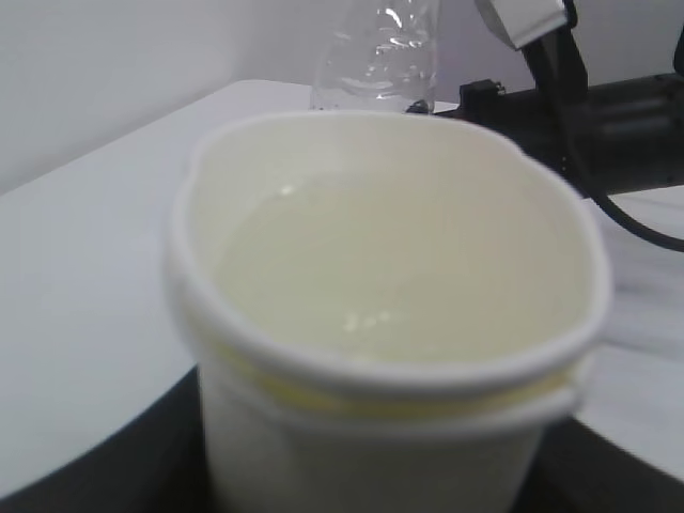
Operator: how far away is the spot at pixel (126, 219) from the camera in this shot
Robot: 34.6 cm
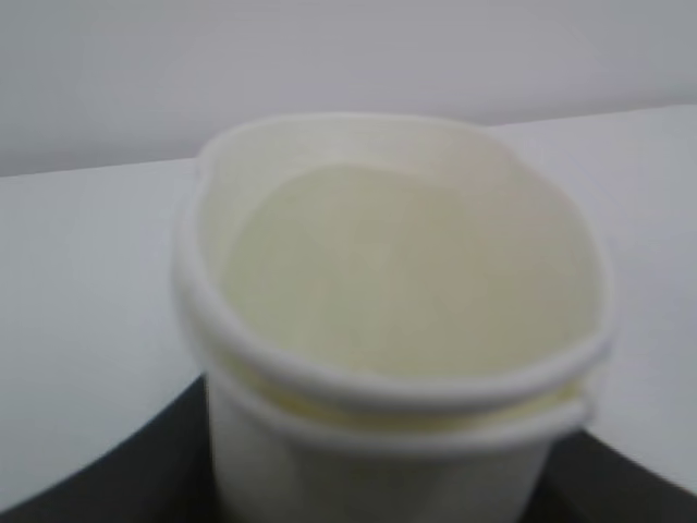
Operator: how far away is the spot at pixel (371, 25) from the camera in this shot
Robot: 29.9 cm
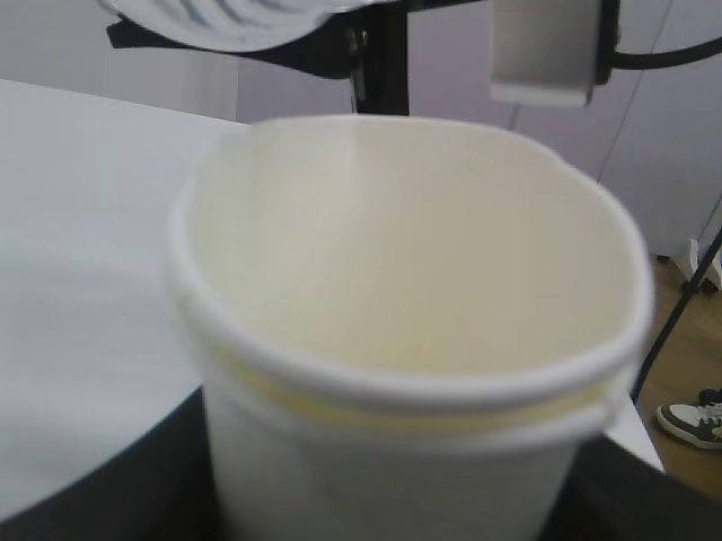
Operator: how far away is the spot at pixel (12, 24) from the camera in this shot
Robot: 64.5 cm
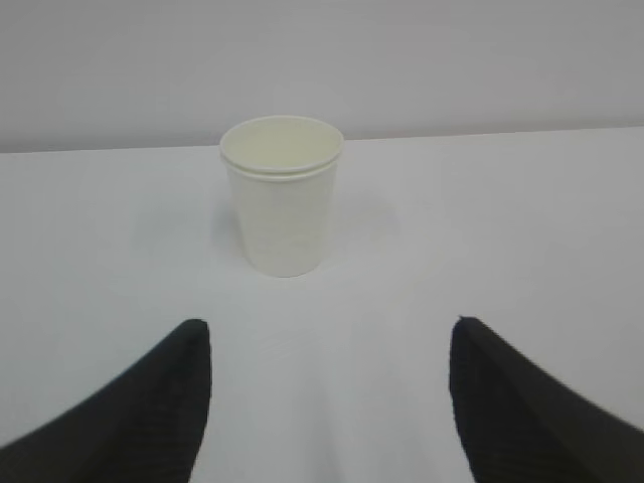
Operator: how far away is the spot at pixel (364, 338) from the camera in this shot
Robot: 28.1 cm
